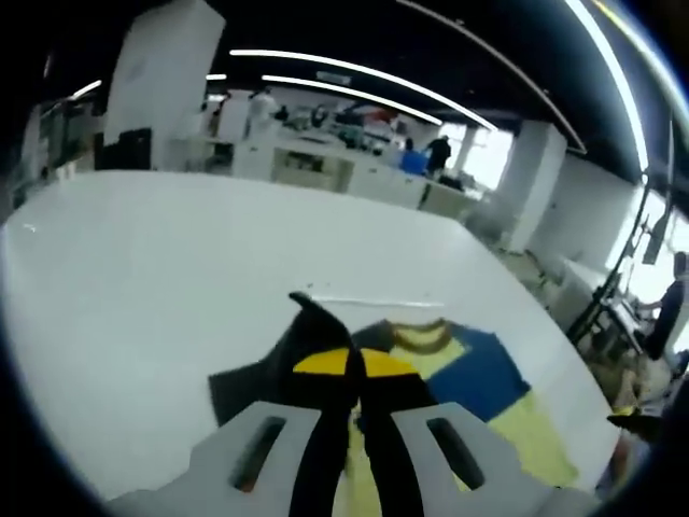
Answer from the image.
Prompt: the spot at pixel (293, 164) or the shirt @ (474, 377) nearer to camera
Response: The shirt @ (474, 377), by the look of it.

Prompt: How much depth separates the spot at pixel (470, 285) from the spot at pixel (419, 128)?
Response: The gap is 460 cm.

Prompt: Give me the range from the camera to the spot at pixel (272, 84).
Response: Roughly 437 cm.

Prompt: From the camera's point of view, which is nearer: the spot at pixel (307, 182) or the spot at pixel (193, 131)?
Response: Pretty sure it's the spot at pixel (193, 131).

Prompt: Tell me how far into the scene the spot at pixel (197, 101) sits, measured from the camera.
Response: That's 183 cm.

